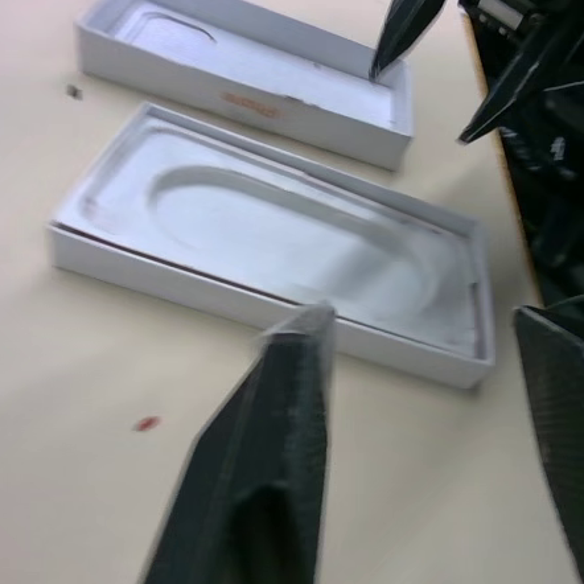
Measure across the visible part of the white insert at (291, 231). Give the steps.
True span: about 18.0 cm
Edges: (95, 163), (480, 297)
Span in the image = sqrt((480 - 95)^2 + (297 - 163)^2) = 408 px
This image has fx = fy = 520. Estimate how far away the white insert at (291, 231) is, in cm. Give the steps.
Depth = focal length * true span / span in the image = 520 * 18.0 / 408 = 22.9 cm
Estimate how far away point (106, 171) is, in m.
0.22
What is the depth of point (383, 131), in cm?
29.4
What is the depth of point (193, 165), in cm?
24.0
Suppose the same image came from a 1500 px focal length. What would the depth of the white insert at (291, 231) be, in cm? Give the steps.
Depth = focal length * true span / span in the image = 1500 * 18.0 / 408 = 66.2 cm
